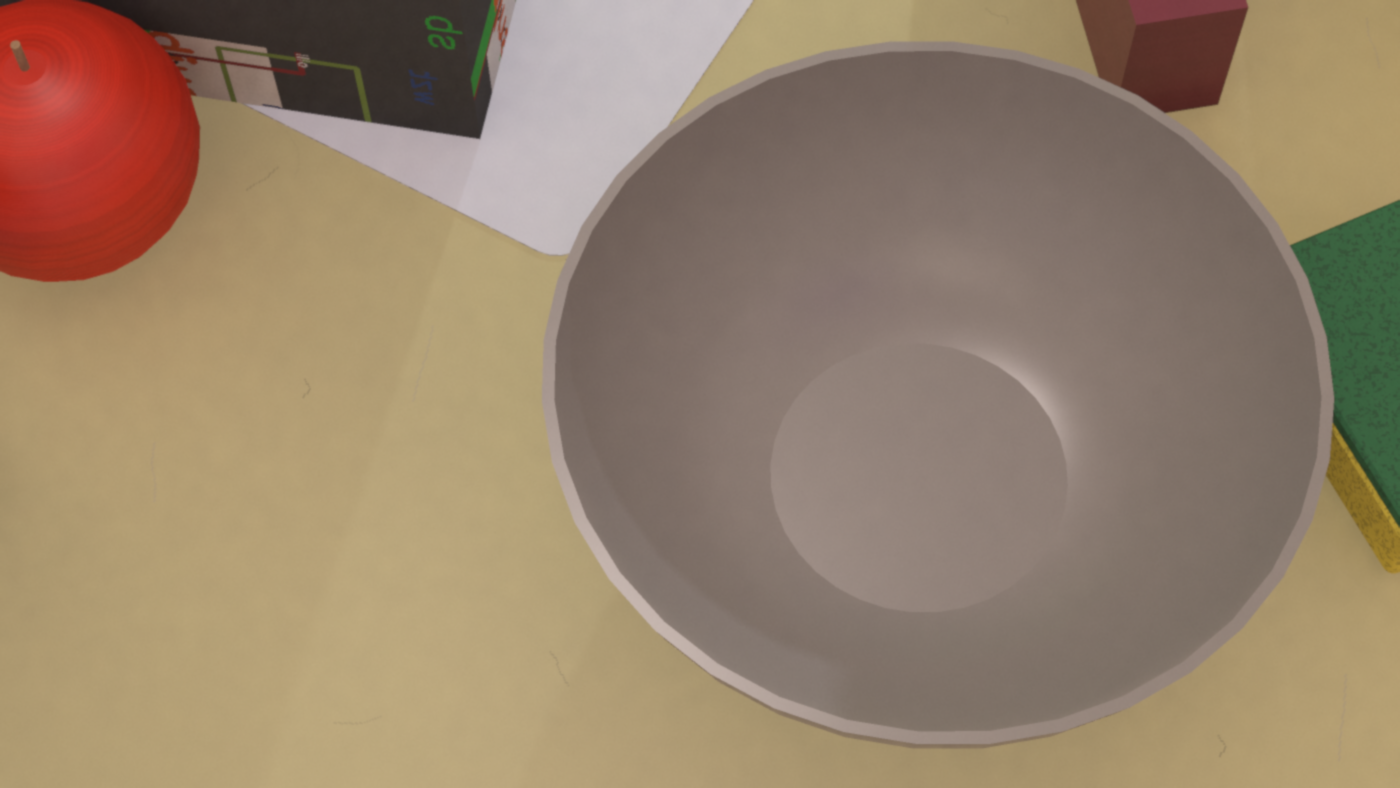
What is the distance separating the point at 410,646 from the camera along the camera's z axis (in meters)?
0.662

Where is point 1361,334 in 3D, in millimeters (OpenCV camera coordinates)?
(171, -15, 669)

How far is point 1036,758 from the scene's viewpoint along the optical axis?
648 millimetres

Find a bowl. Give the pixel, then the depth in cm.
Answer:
[937, 394], 69.0 cm

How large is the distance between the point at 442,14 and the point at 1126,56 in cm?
18.6

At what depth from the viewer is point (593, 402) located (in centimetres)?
64.8

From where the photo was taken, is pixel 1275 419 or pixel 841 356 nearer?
pixel 1275 419

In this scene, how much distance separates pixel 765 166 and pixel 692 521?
9.6 cm

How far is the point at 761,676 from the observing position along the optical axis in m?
0.622

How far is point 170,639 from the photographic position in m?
0.664

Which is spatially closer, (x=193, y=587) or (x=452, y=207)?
(x=193, y=587)

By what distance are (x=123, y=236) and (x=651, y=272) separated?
13.8 centimetres

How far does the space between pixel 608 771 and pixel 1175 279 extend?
0.194m

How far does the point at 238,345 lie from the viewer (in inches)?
27.64

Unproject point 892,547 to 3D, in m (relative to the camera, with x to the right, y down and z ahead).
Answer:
(0.050, 0.040, 0.670)

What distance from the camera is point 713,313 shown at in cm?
68.4

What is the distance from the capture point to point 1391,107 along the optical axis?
734 mm
